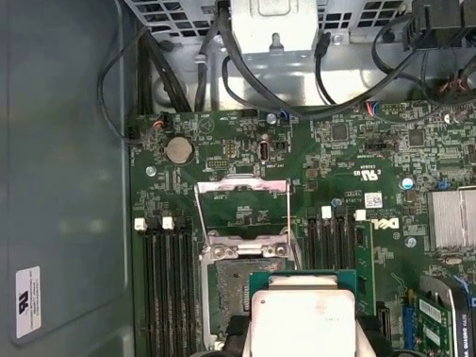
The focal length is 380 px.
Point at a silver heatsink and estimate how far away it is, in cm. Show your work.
Location: (462, 222)
Endpoints: (459, 190), (463, 246)
Size in pixels = √((463 − 459)² + (246 − 190)²) = 56 px
Real size ≈ 4.1 cm
Depth = focal length × real size ÷ size in pixels = 380 × 4.1 ÷ 56 = 27.8 cm
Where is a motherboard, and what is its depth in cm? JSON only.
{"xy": [408, 203], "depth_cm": 28.2}
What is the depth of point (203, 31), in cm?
29.1
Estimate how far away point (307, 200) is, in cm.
28.4
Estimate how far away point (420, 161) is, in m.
0.284
